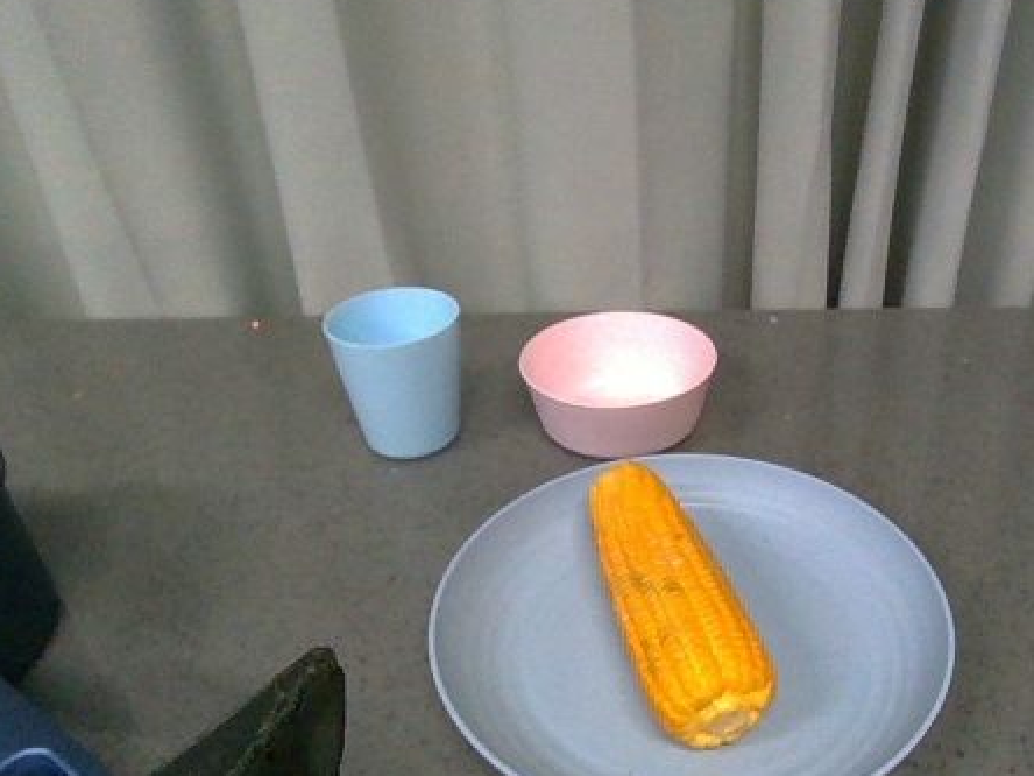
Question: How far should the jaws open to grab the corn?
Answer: About 47 mm across.

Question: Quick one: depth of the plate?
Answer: I'd say 434 mm.

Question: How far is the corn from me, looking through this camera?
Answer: It's 353 mm away.

